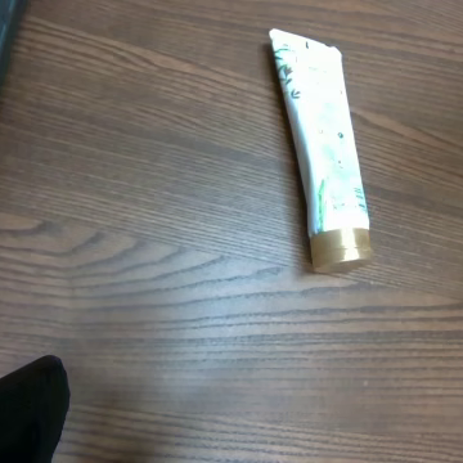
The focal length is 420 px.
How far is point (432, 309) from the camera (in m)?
0.37
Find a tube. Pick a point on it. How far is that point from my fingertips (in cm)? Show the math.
Where the fingertips would meet: pixel (275, 380), depth ≈ 9.5 cm
Tube: pixel (308, 59), depth ≈ 35.7 cm
Ahead = object depth - fingertip depth = 35.7 - 9.5 = 26.2 cm
Right of the fingertips ≈ 2.5 cm
Down from the fingertips ≈ -18.2 cm
Distance = √(ahead² + right² + down²) = √(26.2² + 2.5² + (-18.2)²) = 32.0 cm
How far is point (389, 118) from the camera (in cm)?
40.1
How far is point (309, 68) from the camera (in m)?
0.35
